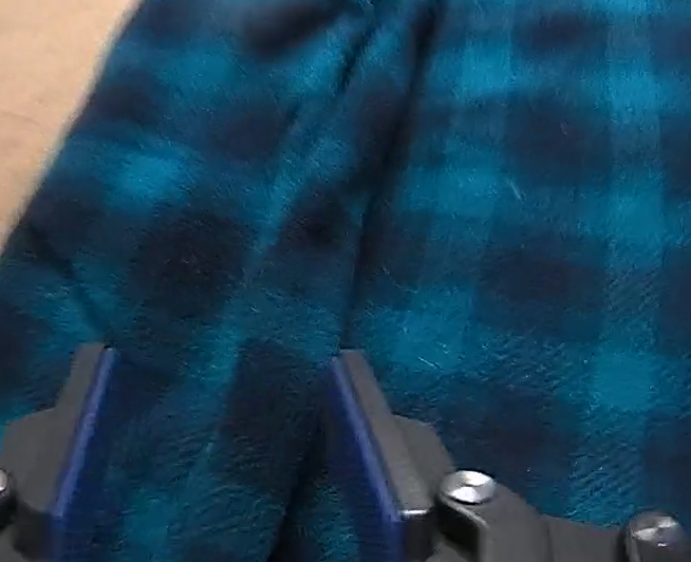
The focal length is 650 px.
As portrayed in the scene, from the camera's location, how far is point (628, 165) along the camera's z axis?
0.623 feet

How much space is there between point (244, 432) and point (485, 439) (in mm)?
61

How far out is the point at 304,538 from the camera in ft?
0.500

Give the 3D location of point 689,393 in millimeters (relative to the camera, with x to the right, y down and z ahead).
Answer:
(93, 33, 155)

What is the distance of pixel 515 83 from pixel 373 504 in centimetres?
16.8

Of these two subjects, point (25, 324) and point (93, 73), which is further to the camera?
point (93, 73)

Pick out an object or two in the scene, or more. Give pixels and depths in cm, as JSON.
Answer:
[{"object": "plaid garment", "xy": [628, 249], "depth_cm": 17.8}]

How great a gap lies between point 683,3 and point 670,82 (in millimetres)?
45

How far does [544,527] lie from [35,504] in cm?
6.4

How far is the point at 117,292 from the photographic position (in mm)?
193

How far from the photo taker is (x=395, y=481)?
0.084 m

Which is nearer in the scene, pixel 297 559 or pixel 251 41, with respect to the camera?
pixel 297 559

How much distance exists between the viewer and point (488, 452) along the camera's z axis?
6.29 inches

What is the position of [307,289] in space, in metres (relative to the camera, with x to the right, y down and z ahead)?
(-0.010, 0.002, 0.181)

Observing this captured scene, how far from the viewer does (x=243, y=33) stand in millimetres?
239

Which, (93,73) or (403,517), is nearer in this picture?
(403,517)

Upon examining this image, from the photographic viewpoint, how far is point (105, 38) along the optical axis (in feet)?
0.926

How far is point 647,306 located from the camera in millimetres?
169
